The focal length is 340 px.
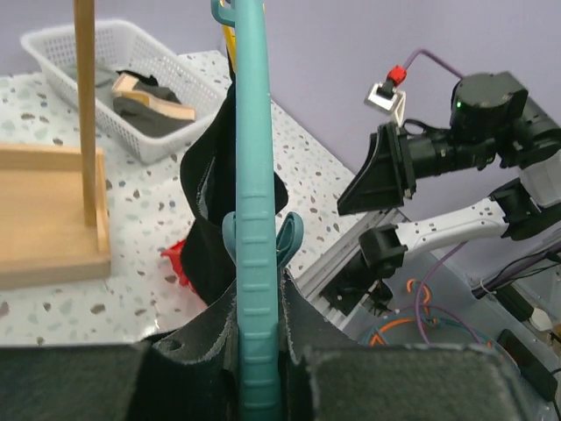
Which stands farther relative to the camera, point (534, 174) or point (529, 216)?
point (529, 216)

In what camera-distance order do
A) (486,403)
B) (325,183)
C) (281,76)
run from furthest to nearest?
(281,76) → (325,183) → (486,403)

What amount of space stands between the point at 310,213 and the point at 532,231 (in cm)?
43.2

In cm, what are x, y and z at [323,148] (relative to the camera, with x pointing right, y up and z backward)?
(10.6, 18.6, -98.7)

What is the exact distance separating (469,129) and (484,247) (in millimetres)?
539

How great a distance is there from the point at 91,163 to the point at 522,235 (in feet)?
2.327

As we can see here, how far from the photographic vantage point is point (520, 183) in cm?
61.5

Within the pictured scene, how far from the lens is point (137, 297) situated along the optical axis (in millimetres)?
534

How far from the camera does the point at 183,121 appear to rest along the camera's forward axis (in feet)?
2.552

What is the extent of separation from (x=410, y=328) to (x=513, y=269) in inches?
11.58

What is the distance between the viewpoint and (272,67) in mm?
1003

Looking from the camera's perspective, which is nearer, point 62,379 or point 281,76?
point 62,379

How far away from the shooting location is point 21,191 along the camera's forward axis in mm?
556

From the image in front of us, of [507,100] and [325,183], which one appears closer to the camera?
[507,100]

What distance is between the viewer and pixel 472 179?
788 mm

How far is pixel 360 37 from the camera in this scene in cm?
81.3

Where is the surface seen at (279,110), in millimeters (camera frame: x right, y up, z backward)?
(-21, 305, -1018)

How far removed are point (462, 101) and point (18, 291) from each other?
624mm

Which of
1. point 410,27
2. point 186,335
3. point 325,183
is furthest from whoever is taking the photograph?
point 325,183

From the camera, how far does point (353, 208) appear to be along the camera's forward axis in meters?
0.432

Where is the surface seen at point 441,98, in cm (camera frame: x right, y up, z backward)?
(34.6, 25.6, -75.7)

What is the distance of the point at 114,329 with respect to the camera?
49.5 cm

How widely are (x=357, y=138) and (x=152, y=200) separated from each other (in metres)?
0.558
